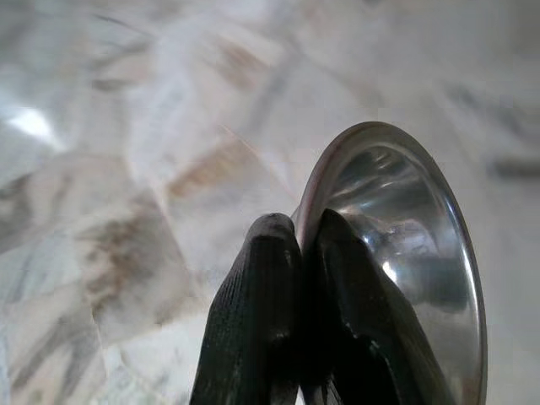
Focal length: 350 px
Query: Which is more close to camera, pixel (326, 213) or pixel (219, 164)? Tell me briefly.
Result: That would be pixel (326, 213).
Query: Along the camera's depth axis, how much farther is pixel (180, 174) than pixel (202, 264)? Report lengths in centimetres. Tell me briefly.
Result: I'd say 15.1 centimeters.
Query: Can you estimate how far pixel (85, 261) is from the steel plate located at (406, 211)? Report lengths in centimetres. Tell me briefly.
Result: Looks like 108.3 centimeters.
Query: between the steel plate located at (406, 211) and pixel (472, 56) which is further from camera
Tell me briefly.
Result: The farther one is pixel (472, 56).
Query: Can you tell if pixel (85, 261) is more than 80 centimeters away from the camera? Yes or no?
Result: Yes
